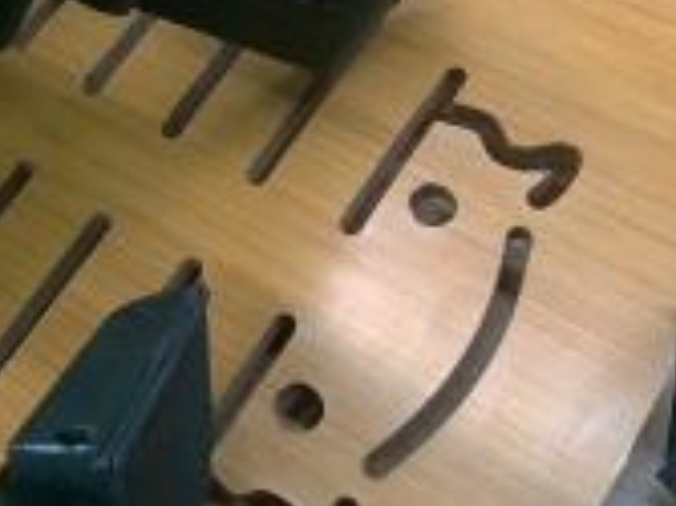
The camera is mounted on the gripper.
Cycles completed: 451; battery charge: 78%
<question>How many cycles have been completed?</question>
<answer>451 cycles</answer>
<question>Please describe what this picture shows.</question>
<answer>The picture shows a light wood-grained surface with straight slots, curved slots and round holes cut into it, with dark gripper parts visible at the left and top.</answer>
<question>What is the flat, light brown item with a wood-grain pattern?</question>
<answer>A board with cut-outs</answer>
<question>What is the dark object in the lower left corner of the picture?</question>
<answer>Most likely a gripper finger</answer>
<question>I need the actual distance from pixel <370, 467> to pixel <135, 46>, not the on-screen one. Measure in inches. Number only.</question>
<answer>2.8</answer>
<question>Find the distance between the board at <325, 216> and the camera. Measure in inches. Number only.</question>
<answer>4.1</answer>
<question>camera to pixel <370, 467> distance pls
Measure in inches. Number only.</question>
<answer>3.6</answer>
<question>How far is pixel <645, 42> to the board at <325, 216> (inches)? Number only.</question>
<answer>1.7</answer>
